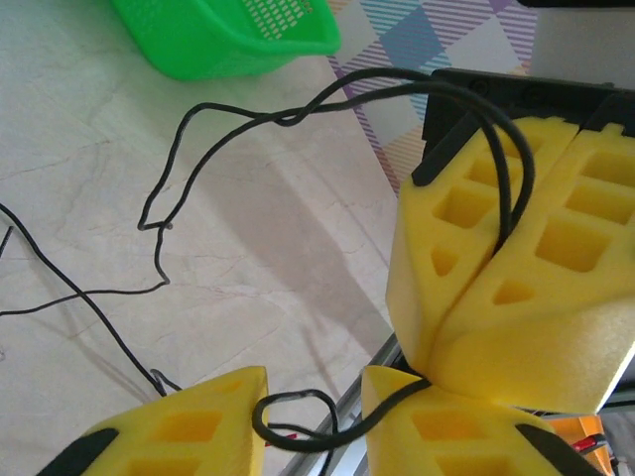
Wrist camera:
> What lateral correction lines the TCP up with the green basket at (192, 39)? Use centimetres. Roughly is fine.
9cm to the left
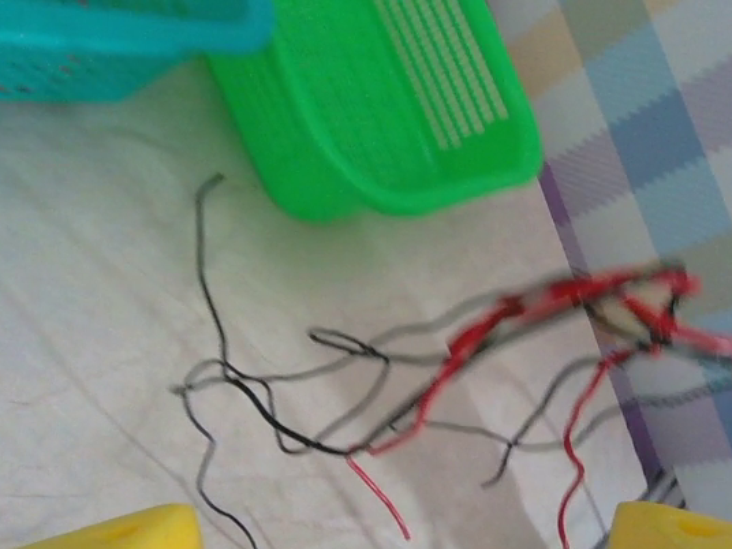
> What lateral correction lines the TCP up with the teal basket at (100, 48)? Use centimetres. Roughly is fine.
11cm to the left
